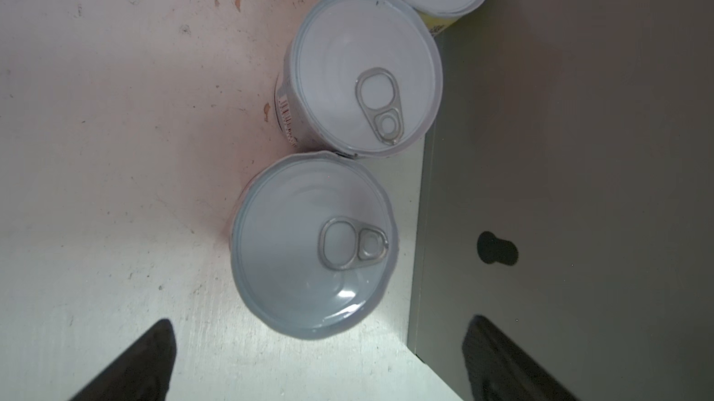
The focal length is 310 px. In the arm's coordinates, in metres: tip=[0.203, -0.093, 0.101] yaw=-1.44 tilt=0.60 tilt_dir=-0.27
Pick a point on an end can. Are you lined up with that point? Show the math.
End can: pixel (314, 245)
Going straight down, the gripper lands at: (293, 302)
Error right in the image ~ 0.009 m
Error up in the image ~ 0.021 m
Image right, in the arm's axes = (cos(yaw), sin(yaw)) = (cos(-1.44), sin(-1.44)) = (0.130, -0.991)
Image up, in the arm's axes = (-sin(yaw), cos(yaw)) = (0.991, 0.130)
Move = error right * image right + error up * image up = 0.009 * (0.130, -0.991) + 0.021 * (0.991, 0.130) = (0.022, -0.006) m
Target = tip + move = (0.203, -0.093) + (0.022, -0.006) = (0.225, -0.099) m
Distance to move = sqrt(0.022**2 + (-0.006)**2) = 0.023 m
Lined up (within 0.02 m)? 0.023 >= 0.02, so no
